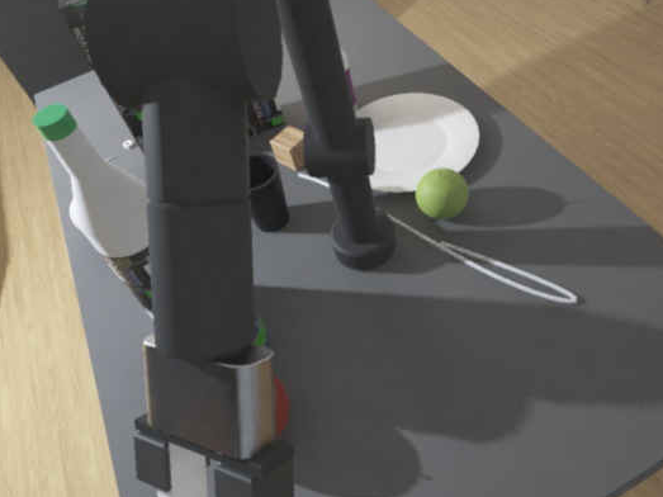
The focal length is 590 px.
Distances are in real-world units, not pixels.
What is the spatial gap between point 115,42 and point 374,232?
0.481 m

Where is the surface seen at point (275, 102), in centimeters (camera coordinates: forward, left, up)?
(89.0, 8.4, 22.1)

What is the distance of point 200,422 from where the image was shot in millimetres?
278

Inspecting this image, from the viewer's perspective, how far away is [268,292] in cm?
72.6

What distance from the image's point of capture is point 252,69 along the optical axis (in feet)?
0.796

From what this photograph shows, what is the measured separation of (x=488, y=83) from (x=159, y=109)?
6.052 feet

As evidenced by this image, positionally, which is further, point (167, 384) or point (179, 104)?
point (167, 384)

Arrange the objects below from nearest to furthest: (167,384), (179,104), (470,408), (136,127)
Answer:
1. (179,104)
2. (167,384)
3. (470,408)
4. (136,127)

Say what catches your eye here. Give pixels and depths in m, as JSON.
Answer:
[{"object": "cup", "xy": [268, 195], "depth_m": 0.727}, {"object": "cube", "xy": [289, 147], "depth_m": 0.826}, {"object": "plate", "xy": [418, 138], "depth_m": 0.837}]

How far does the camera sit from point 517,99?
184.6 centimetres

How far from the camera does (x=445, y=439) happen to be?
1.880ft

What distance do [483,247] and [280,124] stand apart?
392mm

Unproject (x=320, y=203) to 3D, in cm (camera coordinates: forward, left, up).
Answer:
(80.2, 1.5, 6.1)

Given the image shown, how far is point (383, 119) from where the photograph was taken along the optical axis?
2.871 ft

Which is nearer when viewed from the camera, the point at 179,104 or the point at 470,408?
the point at 179,104

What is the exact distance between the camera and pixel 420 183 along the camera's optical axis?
721mm

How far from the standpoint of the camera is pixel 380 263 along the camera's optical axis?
2.326 feet

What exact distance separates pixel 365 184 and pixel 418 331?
0.171 m
